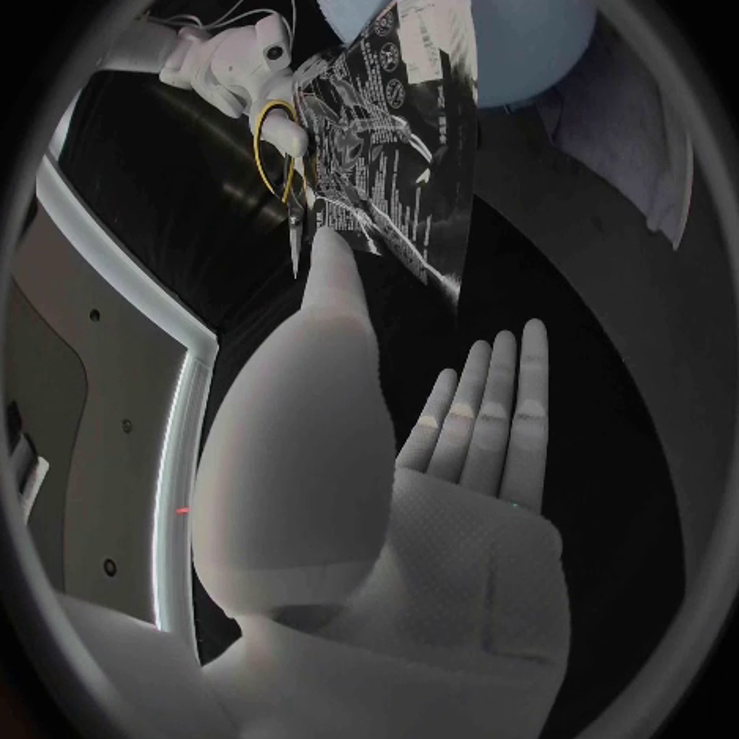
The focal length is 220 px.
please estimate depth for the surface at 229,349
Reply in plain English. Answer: The surface at 229,349 sits about 123.3 centimeters away.
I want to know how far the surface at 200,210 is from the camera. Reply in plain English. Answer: 76.3 centimeters.
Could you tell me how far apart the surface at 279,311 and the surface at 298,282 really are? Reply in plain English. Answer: Close to 16.1 centimeters.
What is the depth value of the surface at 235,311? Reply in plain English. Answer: 124.9 centimeters or so.
